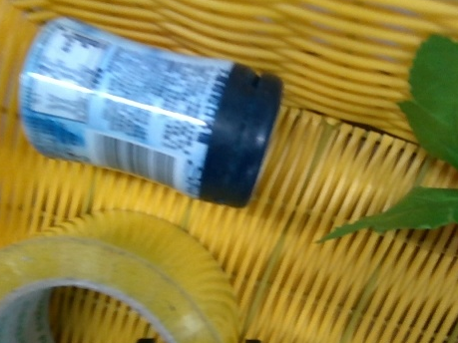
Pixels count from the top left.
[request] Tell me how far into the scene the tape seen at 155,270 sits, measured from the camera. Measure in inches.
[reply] approx. 5.1 in
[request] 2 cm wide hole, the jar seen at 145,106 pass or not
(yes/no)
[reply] no
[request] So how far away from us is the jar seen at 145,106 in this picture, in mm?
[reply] approx. 116 mm
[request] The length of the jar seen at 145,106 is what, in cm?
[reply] approx. 7.7 cm
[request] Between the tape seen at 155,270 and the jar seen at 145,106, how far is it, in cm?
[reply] approx. 5.3 cm
